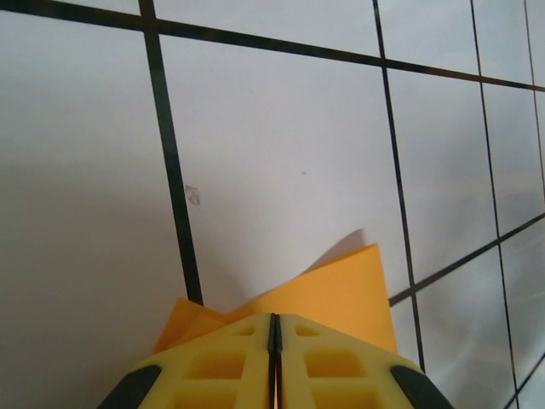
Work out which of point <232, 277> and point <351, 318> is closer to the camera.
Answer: Of point <232, 277> and point <351, 318>, the shallower in depth is point <232, 277>.
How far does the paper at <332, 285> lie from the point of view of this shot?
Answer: The picture puts the paper at <332, 285> at a depth of 11.6 cm.
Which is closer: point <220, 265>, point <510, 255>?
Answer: Measured from the camera, the closer of point <220, 265> and point <510, 255> is point <220, 265>.
